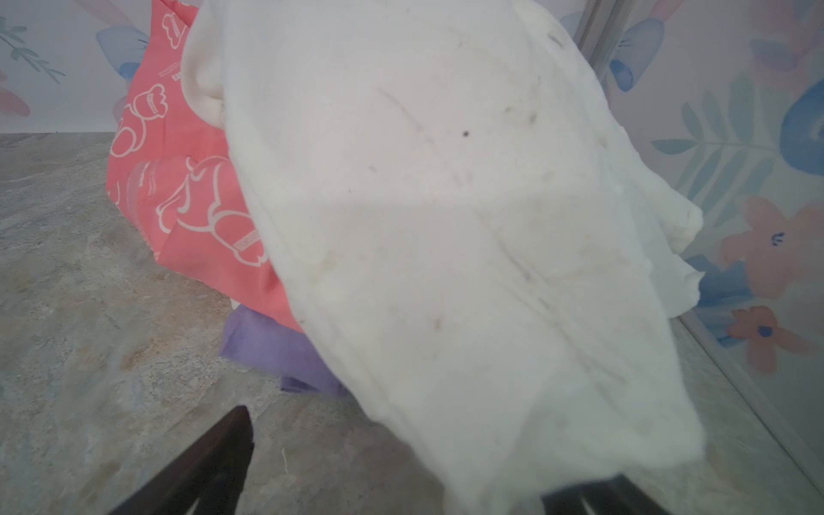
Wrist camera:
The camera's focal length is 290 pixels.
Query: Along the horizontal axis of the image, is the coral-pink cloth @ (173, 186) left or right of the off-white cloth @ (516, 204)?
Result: left
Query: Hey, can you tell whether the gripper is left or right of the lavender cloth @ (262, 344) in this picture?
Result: right
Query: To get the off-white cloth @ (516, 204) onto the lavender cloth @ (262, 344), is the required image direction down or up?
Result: down
